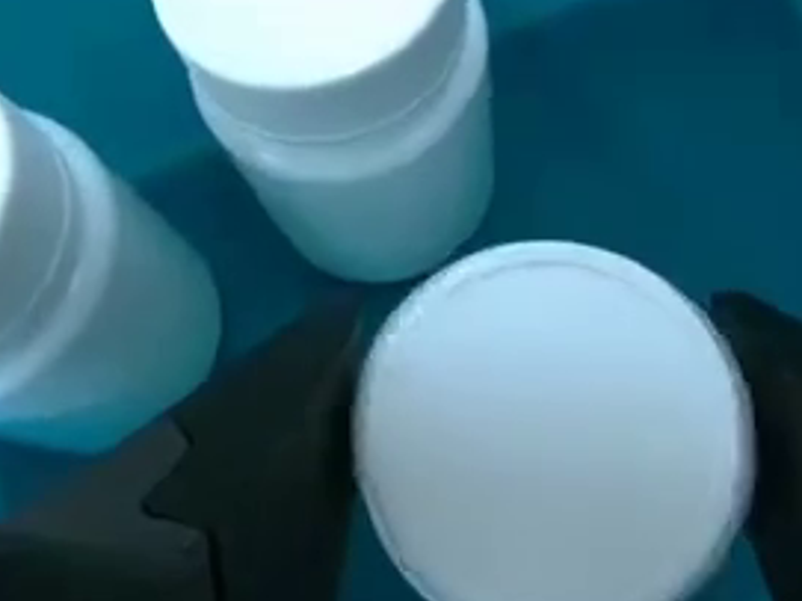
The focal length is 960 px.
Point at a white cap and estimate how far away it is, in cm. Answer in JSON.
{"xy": [554, 457], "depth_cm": 8.4}
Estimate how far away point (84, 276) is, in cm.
11.2
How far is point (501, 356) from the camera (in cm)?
8.7
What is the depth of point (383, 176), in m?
0.123
